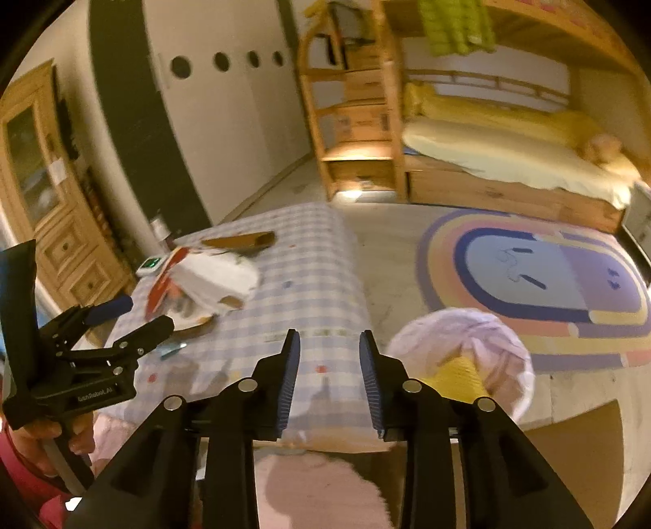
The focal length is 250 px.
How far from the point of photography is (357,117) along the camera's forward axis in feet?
4.522

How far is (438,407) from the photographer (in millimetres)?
67

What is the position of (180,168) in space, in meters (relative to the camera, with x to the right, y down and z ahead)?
(-0.819, -0.600, 1.111)

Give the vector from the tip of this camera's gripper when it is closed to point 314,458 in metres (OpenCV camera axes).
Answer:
(-0.014, 0.124, 0.050)

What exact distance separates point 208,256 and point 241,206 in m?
1.443

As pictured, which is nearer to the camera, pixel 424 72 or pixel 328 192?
pixel 328 192

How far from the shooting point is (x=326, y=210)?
52.7 centimetres

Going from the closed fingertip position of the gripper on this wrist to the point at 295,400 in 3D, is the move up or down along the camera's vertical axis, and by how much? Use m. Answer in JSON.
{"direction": "down", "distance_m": 0.083}

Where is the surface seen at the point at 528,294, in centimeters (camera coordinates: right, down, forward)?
(73.5, 6.2, 70.9)

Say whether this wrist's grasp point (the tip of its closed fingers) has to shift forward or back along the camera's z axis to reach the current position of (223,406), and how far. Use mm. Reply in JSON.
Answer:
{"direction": "back", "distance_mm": 62}

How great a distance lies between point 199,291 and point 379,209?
3.832 ft

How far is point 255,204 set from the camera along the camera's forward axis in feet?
5.663

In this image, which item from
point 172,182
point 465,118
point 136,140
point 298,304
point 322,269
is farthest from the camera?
point 465,118

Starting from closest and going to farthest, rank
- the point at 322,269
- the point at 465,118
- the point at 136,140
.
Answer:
the point at 322,269 → the point at 136,140 → the point at 465,118

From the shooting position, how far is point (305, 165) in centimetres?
221.2

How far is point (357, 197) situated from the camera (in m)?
1.481

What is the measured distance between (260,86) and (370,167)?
3.842ft

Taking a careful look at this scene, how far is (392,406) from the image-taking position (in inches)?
2.87

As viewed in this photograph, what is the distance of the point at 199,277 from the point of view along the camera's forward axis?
1.080 ft

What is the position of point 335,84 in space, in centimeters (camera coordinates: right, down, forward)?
(6.9, -205.0, 208.7)

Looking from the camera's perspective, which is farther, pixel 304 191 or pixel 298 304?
pixel 304 191

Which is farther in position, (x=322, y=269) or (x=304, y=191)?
(x=304, y=191)

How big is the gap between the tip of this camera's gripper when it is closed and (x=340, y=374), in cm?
12.8

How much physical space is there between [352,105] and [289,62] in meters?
1.156

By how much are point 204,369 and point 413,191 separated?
1.290 metres

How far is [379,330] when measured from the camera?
0.764 metres

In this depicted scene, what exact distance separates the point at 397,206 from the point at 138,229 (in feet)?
4.770
